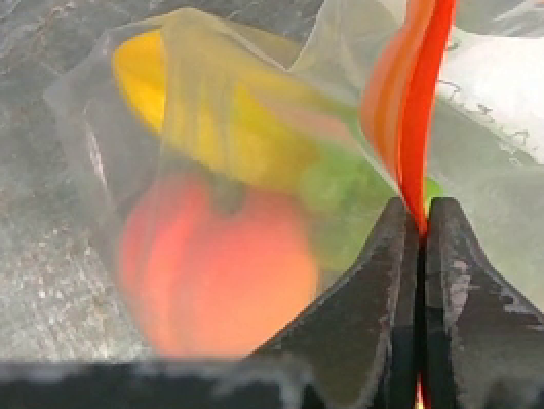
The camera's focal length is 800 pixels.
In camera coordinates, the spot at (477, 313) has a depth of 4 inches.
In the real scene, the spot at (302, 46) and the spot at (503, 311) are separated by 12 inches, point to point.
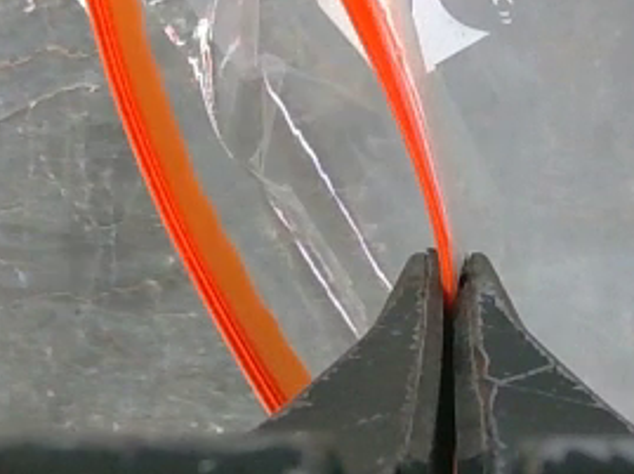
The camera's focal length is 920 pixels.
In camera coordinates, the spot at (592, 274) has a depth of 11 inches.
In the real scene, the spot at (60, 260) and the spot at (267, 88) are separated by 4 inches, point to point.
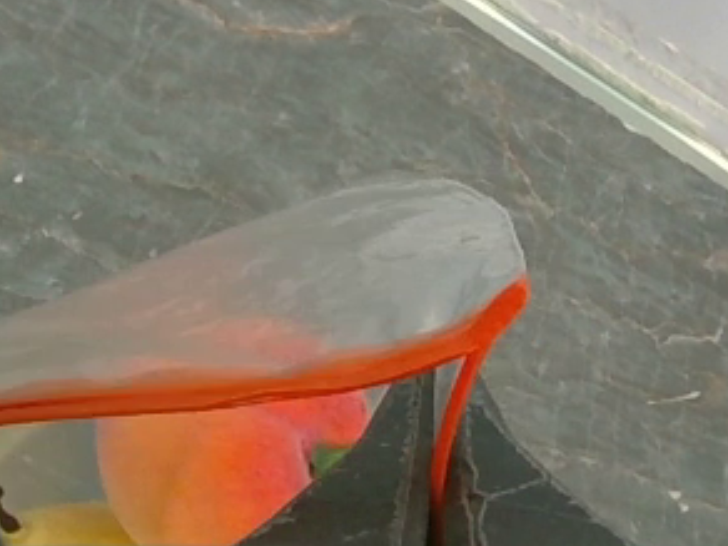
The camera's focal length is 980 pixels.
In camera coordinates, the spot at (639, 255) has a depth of 21 inches.
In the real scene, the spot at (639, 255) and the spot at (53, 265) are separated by 12 inches, point to point.
